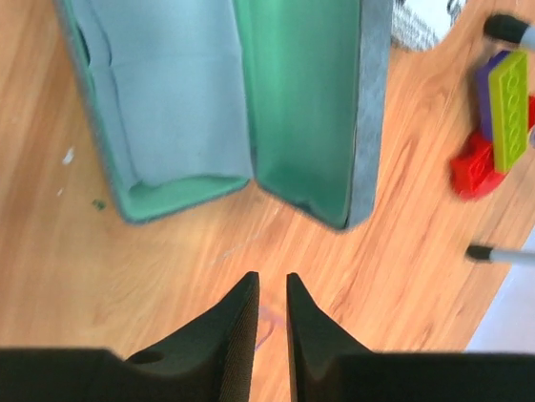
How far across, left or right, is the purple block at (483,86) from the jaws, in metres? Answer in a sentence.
In the left-right direction, the purple block at (483,86) is displaced from the claw by 0.150 m right.
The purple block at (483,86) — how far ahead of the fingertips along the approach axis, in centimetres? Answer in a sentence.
Looking down the gripper's axis, the fingertips are behind the purple block at (483,86) by 19.4 cm.
